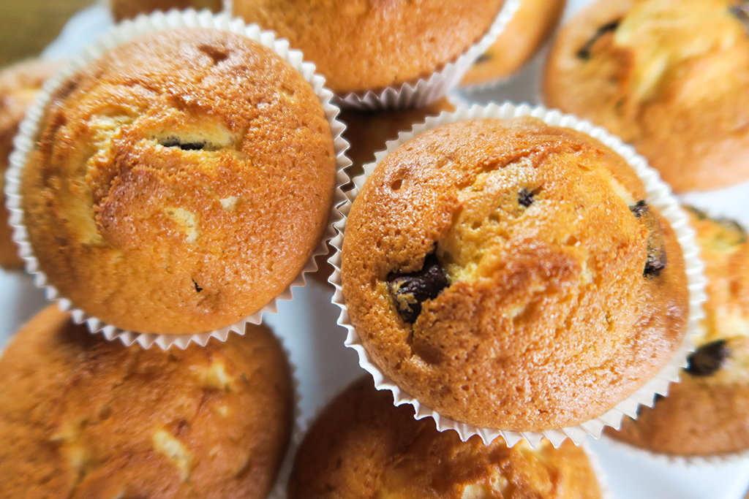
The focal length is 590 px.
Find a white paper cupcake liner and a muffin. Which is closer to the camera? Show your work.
White paper cupcake liner: at (652, 198), depth: about 13.2 cm
Muffin: at (511, 275), depth: about 9.7 cm
Comparison: 9.7 < 13.2
Answer: muffin
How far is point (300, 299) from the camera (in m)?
0.170
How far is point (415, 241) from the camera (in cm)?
10.5
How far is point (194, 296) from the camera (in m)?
0.116
